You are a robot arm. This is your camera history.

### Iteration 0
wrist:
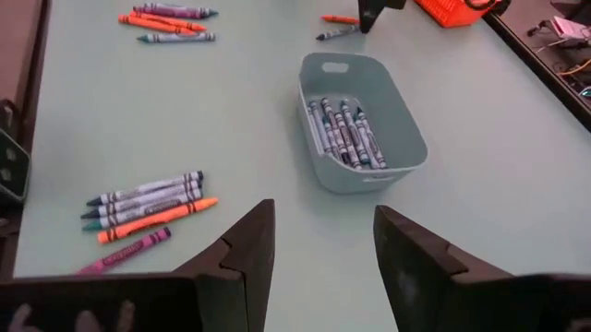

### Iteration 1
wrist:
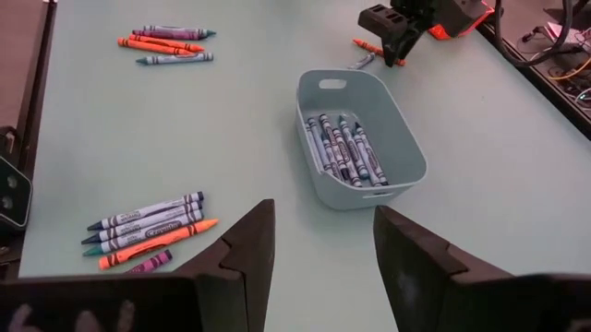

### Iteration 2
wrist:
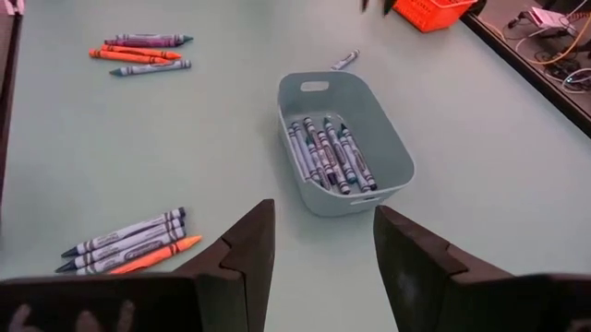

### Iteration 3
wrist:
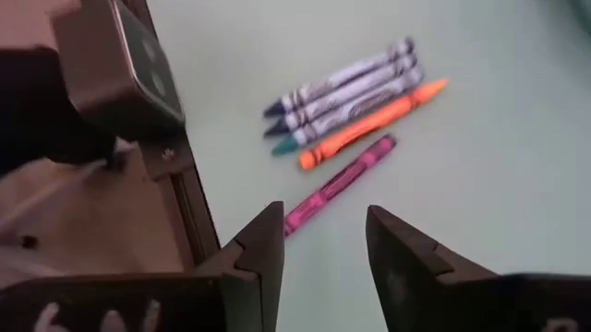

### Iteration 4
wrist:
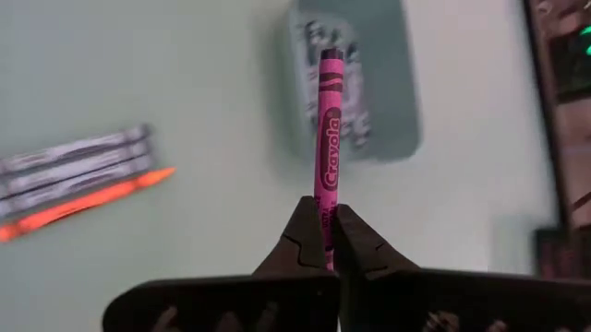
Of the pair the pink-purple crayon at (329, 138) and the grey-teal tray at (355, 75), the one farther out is the grey-teal tray.
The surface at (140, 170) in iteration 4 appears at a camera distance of 191 millimeters.
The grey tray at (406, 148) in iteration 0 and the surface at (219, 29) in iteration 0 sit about 286 millimeters from each other.
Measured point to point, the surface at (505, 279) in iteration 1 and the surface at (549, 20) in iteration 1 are 4233 millimeters apart.
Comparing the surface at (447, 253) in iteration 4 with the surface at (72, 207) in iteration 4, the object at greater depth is the surface at (447, 253) in iteration 4.
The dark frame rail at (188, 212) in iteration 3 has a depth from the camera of 146 millimeters.
